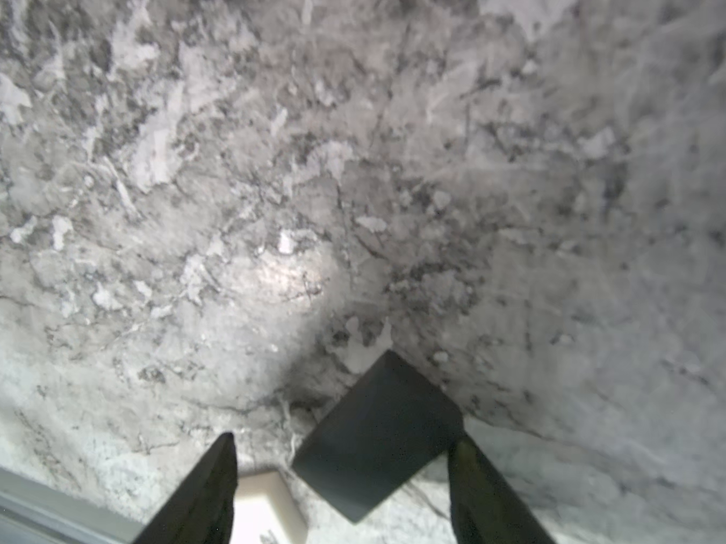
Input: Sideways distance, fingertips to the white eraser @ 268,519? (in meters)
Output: left 0.024 m
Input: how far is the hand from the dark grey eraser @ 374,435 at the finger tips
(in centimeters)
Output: 1.2 cm
